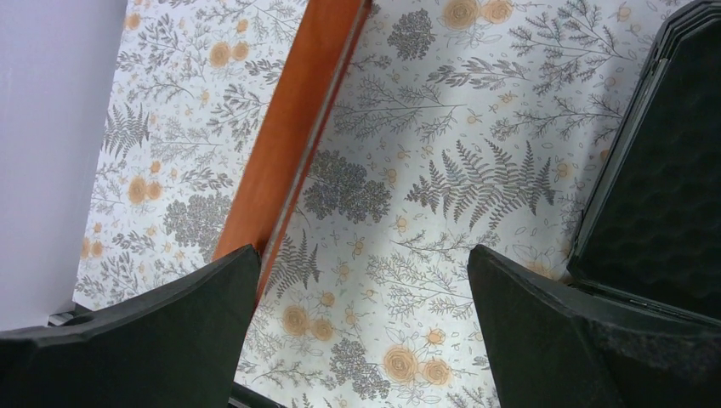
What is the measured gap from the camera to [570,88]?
14.63 inches

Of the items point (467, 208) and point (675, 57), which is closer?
point (675, 57)

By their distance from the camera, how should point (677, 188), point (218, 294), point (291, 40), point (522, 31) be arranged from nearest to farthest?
point (218, 294) < point (677, 188) < point (522, 31) < point (291, 40)

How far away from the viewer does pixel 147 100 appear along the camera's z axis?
0.614 metres

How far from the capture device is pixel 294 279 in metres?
0.483

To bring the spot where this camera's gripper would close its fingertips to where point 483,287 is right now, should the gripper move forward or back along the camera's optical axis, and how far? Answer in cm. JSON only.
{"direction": "back", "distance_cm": 2.0}

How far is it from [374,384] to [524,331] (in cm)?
38.1

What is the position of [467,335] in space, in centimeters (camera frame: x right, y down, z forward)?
(11.2, 13.8, 39.7)

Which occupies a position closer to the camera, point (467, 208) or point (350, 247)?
point (467, 208)

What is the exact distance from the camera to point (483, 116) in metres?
0.403

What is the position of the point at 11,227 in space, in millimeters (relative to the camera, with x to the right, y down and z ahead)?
(-582, 32, 601)

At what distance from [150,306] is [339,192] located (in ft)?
1.260

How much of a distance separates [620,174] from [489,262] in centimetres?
19.2

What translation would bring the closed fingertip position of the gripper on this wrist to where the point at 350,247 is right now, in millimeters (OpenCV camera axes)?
(-16, 31, 306)

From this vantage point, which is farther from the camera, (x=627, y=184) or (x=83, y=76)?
(x=83, y=76)

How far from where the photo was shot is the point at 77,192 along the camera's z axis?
26.69 inches

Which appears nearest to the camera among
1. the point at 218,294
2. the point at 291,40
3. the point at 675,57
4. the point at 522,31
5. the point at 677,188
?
the point at 218,294

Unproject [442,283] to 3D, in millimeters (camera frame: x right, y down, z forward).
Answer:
(88, 84, 410)

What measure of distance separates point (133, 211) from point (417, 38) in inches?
20.72

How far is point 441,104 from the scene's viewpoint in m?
0.422

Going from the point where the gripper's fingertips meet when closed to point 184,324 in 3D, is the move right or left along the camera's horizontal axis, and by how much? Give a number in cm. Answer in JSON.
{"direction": "left", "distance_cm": 4.3}

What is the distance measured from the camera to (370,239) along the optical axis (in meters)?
0.446

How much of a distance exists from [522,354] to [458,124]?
1.142ft

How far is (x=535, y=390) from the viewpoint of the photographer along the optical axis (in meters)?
0.091

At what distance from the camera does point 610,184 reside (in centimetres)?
25.7

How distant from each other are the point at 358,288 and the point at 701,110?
0.349 m

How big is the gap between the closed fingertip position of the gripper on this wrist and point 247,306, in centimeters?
4.8
